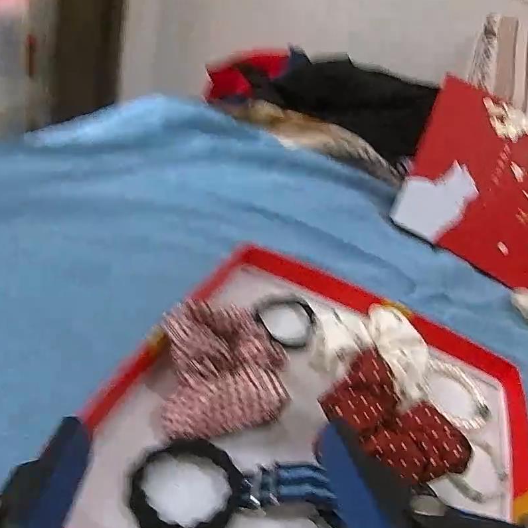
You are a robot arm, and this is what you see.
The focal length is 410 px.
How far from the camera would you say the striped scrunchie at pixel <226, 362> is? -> 22.0cm
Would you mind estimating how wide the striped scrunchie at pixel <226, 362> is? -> 5.7cm
